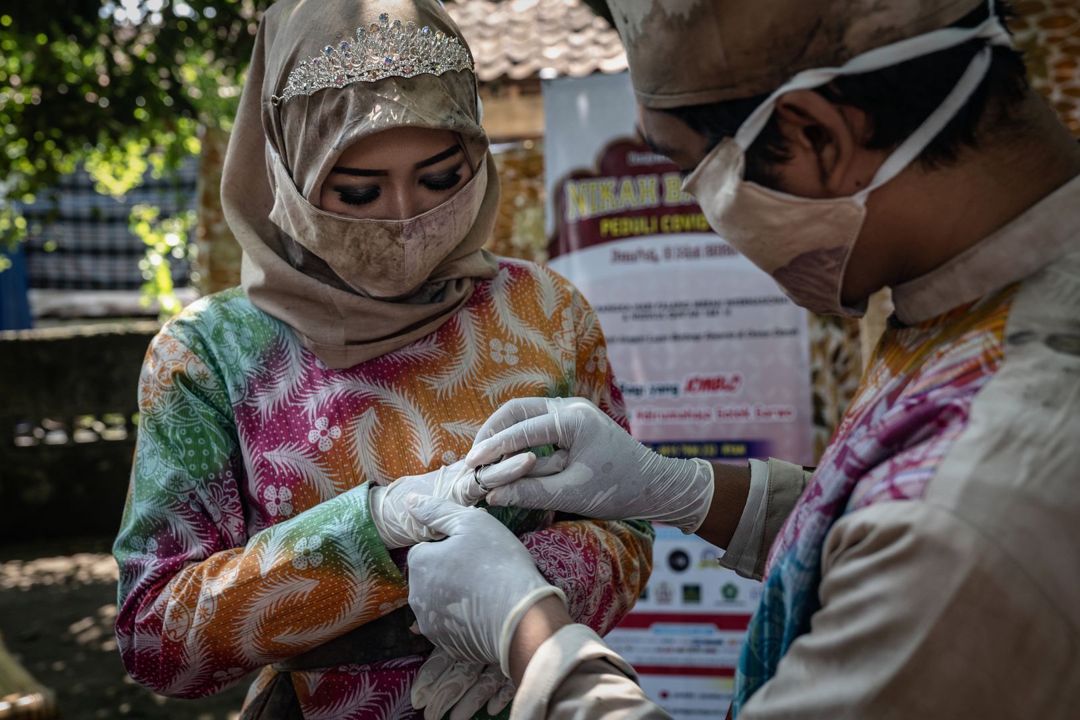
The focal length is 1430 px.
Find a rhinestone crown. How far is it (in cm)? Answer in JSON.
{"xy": [378, 59], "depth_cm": 115.1}
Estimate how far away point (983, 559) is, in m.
0.783
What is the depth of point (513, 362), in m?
1.223
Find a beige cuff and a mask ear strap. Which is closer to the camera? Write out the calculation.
Beige cuff: at (764, 514), depth ≈ 114.9 cm
Mask ear strap: at (871, 65), depth ≈ 85.9 cm
Depths: 85.9 < 114.9
Closer to the camera: mask ear strap
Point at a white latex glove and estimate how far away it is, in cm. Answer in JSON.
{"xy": [593, 467], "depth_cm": 111.3}
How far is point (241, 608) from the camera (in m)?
1.083
